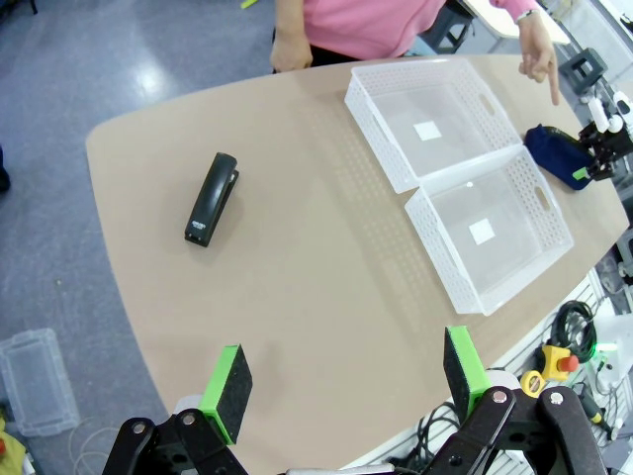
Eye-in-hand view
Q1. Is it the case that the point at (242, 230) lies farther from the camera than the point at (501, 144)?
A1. no

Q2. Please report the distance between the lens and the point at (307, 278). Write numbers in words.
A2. forty-nine centimetres

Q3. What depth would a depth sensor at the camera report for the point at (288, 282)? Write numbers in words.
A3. forty-eight centimetres

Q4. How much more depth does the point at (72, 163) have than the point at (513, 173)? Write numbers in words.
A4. sixty-eight centimetres

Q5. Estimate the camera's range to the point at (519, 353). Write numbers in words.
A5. seventy centimetres

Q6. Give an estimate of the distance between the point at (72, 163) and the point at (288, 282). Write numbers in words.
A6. one hundred thirty-nine centimetres

